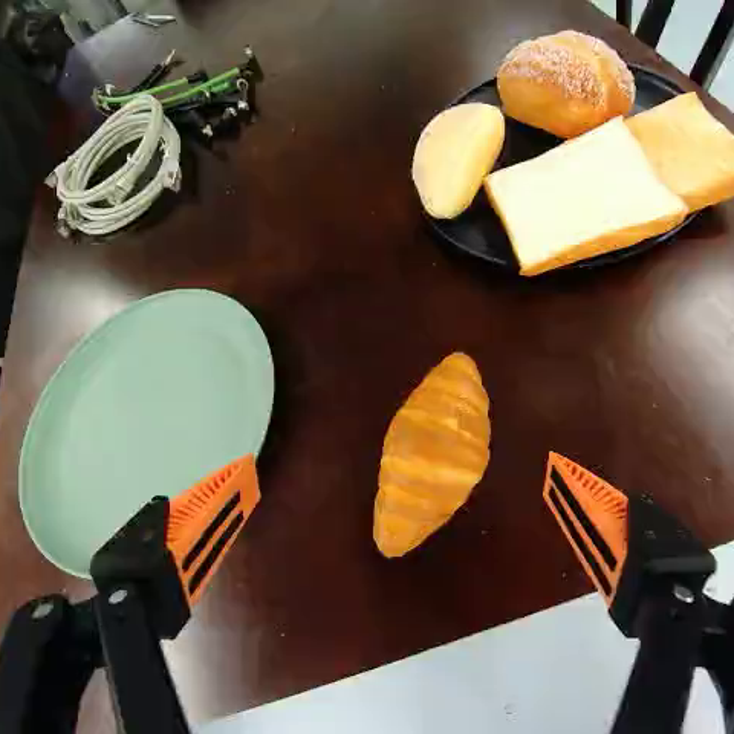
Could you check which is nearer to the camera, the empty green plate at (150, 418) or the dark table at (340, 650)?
The dark table
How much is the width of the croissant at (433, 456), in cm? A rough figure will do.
7 cm
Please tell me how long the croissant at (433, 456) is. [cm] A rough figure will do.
13 cm
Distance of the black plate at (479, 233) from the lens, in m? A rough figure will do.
0.32 m
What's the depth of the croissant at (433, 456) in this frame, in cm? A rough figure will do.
22 cm
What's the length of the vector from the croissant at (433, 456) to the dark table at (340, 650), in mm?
141 mm
